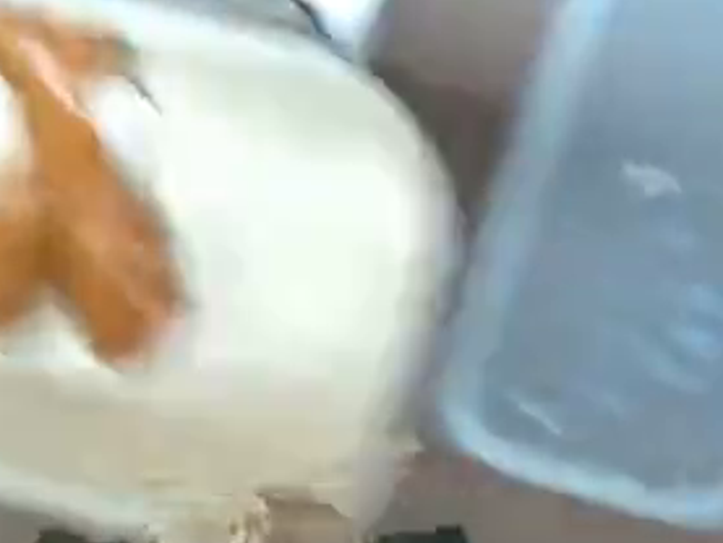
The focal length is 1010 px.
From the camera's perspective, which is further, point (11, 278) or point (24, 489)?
point (11, 278)

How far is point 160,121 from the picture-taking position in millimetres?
258

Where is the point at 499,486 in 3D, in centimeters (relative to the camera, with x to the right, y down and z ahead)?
(4.5, 7.1, 33.5)

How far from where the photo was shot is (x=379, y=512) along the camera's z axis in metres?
0.342

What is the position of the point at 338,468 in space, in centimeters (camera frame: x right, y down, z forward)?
(-0.6, 4.6, 23.5)

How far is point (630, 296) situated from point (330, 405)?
0.353ft

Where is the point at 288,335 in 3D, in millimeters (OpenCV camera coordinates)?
(-19, 17, 265)

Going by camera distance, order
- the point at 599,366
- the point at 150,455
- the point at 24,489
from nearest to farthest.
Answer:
the point at 24,489 < the point at 150,455 < the point at 599,366

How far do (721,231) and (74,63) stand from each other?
0.615 ft

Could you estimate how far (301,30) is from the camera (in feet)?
0.883

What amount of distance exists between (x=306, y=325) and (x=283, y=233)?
0.024 meters

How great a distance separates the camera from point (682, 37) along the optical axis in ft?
0.919

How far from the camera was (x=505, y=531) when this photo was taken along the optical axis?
13.40 inches

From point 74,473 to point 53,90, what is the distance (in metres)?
0.094

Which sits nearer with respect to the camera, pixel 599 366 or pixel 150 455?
pixel 150 455

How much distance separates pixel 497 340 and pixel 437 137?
0.067 m

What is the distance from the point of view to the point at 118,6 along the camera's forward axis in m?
0.203

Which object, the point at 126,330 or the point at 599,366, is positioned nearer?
the point at 126,330

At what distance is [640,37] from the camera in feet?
0.922

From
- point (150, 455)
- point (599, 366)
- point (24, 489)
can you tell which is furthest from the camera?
point (599, 366)

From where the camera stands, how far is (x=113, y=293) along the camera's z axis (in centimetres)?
26.1

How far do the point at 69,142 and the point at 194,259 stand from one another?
45 millimetres

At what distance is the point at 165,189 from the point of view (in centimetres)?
26.4
